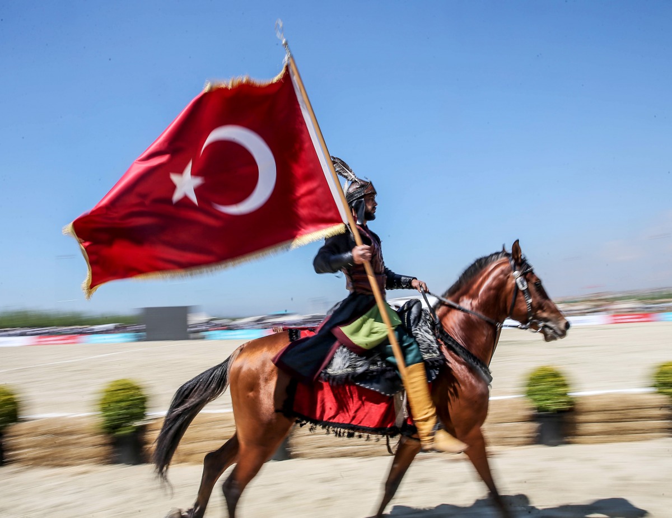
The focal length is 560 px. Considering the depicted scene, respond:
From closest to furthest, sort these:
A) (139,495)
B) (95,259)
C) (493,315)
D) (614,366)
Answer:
(95,259) < (493,315) < (139,495) < (614,366)

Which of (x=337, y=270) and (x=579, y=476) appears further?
(x=579, y=476)

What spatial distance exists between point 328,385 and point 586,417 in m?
3.49

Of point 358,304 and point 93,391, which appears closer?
point 358,304

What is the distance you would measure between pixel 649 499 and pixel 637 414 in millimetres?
1668

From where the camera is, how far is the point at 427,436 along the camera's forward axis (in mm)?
3834

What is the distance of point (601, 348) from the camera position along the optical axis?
46.5ft

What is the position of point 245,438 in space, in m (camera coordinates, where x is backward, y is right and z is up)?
(-4.13, -0.67, -1.32)

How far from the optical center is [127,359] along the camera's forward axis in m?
16.8

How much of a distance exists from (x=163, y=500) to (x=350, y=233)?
3.07m

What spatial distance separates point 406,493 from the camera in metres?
5.12

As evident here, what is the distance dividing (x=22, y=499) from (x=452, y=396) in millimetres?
4133

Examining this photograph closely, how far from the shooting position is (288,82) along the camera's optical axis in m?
4.10

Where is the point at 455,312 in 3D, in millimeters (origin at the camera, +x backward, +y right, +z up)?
(-4469, 947, -423)

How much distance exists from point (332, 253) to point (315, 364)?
811mm

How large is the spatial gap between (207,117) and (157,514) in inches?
131

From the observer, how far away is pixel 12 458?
6305 mm

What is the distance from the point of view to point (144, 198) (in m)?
3.71

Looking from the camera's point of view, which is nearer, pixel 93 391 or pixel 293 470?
pixel 293 470

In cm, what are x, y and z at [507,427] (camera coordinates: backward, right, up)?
(-614, 187, -184)

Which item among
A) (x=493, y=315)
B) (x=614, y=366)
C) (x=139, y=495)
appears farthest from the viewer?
(x=614, y=366)

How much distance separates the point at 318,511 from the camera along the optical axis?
475 cm

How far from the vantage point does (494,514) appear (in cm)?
454
